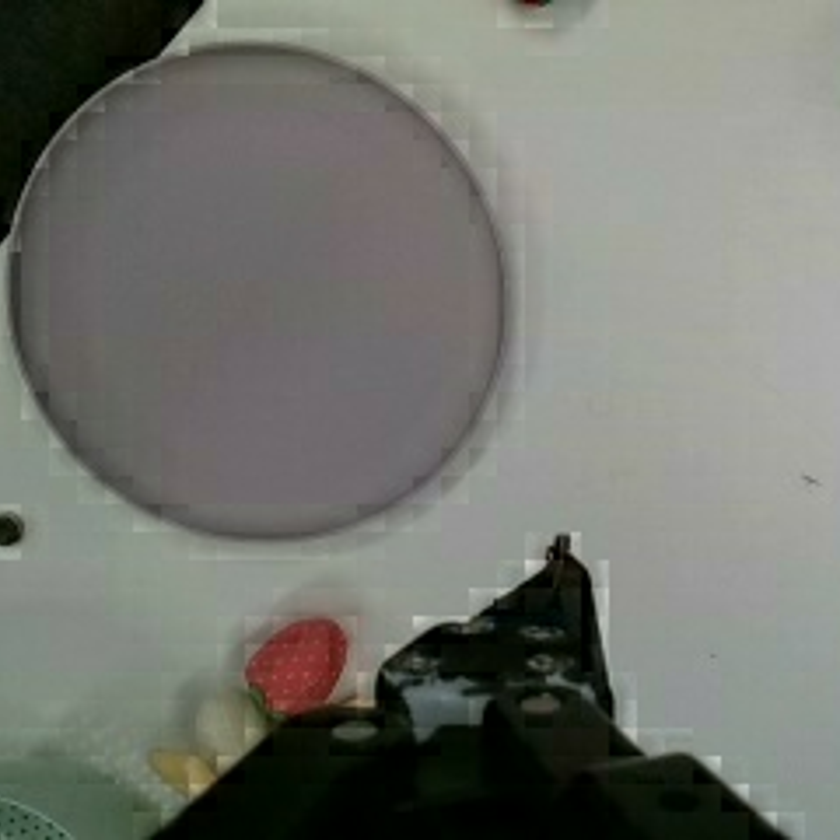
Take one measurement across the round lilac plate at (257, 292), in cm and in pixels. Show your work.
True size ≈ 21.7 cm
Edges: (12, 292), (505, 292)
Size in pixels = 505 - 12 = 493 px
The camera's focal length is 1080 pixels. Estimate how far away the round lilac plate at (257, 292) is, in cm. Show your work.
Depth = focal length × true size / size in pixels = 1080 × 21.7 / 493 = 47.5 cm
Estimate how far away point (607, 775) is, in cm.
9.0
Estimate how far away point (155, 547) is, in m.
0.498
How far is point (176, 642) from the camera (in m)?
0.499
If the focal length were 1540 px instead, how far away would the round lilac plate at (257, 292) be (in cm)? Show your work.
Depth = focal length × true size / size in pixels = 1540 × 21.7 / 493 = 67.8 cm
